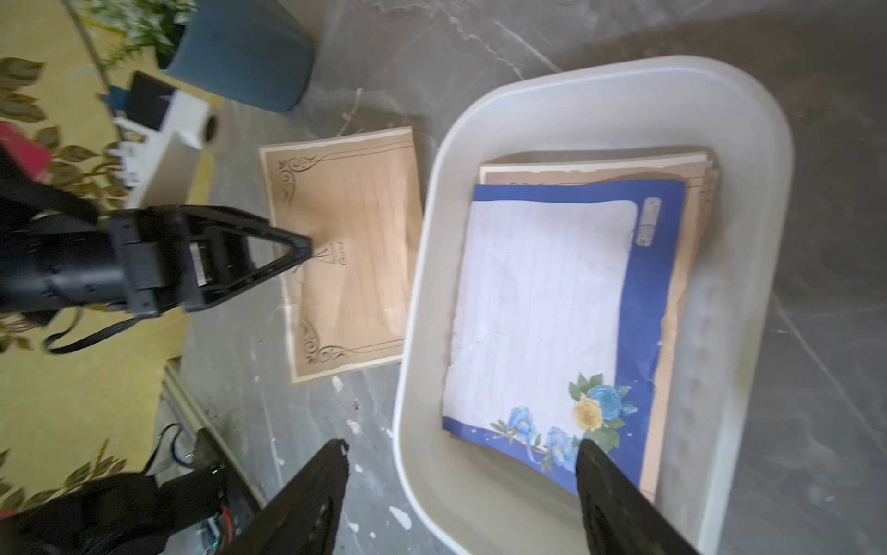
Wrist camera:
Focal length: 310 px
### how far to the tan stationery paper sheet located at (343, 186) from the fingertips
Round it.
I'd put it at 24 centimeters.

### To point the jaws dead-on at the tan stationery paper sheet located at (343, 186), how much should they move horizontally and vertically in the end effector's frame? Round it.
You'd move 10 centimeters left and 3 centimeters up.

